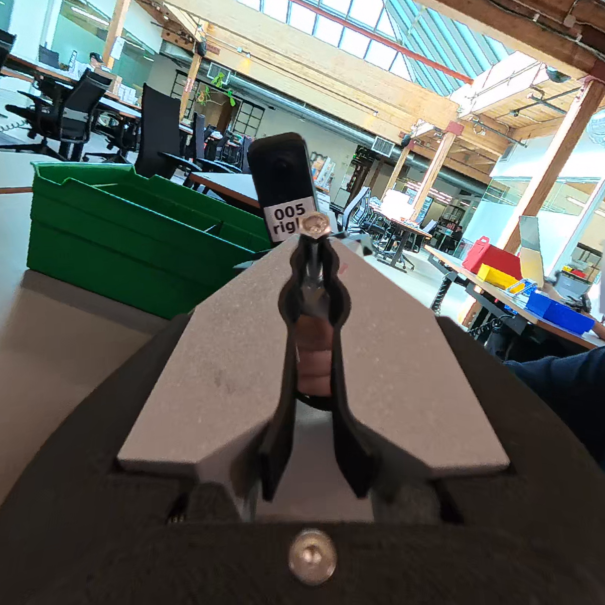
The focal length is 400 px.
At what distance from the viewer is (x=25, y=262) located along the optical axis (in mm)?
407

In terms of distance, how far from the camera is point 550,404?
16.84 inches

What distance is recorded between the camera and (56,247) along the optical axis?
1.263 ft

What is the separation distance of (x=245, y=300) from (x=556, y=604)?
77mm

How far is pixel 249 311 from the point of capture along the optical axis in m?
0.097

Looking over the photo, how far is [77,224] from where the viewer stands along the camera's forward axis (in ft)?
1.226

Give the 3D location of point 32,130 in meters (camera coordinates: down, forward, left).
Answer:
(-1.491, 3.423, 2.304)

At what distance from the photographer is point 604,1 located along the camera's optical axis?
3.004m

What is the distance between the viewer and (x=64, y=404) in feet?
0.863

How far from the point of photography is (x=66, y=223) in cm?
37.4

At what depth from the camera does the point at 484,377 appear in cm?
7.9

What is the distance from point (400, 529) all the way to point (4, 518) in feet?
0.183

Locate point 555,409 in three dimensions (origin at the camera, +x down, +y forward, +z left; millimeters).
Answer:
(111, 424, -269)

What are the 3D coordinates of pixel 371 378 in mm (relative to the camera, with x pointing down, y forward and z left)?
(14, 80, -14)
